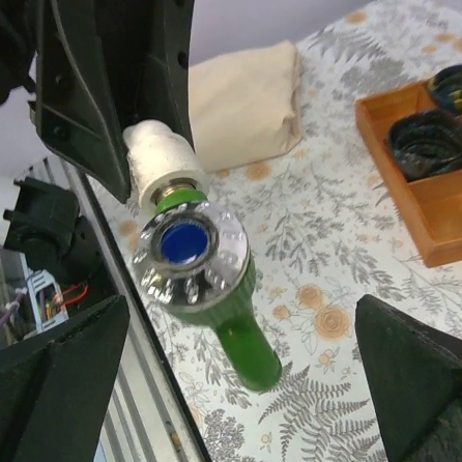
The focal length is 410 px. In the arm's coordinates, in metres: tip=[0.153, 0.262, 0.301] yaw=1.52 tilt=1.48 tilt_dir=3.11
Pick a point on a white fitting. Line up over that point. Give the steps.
White fitting: at (161, 155)
Spot straight below the gripper: (240, 303)
Offset right in the image ≈ -0.036 m
Offset up in the image ≈ 0.079 m
Image right, in the arm's axes = (cos(yaw), sin(yaw)) = (cos(1.52), sin(1.52)) = (0.051, 0.999)
Image up, in the arm's axes = (-sin(yaw), cos(yaw)) = (-0.999, 0.051)
Move = offset right × image right + offset up × image up = -0.036 × (0.051, 0.999) + 0.079 × (-0.999, 0.051) = (-0.081, -0.032) m
Goal = tip + move = (0.153, 0.262) + (-0.081, -0.032) = (0.072, 0.230) m
Length of the move = √((-0.081)² + (-0.032)²) = 0.087 m
Lined up already (within 0.02 m)? 0.087 ≥ 0.02, so no
